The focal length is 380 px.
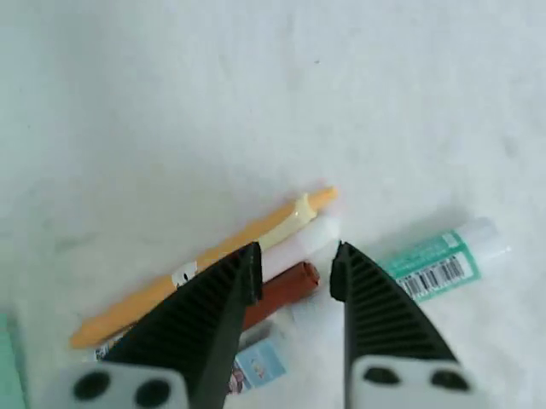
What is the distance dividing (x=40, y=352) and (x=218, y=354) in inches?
6.00

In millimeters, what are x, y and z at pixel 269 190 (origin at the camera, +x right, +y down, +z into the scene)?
(-6, -7, 182)

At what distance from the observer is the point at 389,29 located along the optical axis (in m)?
0.17

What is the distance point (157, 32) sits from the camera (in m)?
0.18

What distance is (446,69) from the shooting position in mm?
168

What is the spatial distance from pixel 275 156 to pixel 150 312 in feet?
0.32

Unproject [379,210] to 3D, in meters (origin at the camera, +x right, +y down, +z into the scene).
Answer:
(0.045, 0.002, 0.177)

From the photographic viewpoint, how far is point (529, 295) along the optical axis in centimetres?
16.7

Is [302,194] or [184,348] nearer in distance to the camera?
[184,348]

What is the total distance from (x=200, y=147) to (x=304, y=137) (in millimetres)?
50

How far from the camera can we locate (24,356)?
20.0 cm

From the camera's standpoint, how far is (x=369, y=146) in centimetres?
17.5

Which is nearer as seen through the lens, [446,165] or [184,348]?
[184,348]

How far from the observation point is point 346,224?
0.18 meters

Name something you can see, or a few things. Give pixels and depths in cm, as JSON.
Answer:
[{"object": "green-labelled tube", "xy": [435, 259], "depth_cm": 14.6}, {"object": "white pen", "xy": [299, 243], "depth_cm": 17.2}, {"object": "brown marker", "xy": [287, 290], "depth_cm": 16.3}]

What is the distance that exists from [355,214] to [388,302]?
3.14 inches

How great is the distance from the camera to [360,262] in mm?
121

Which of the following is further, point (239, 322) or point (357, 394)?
point (239, 322)
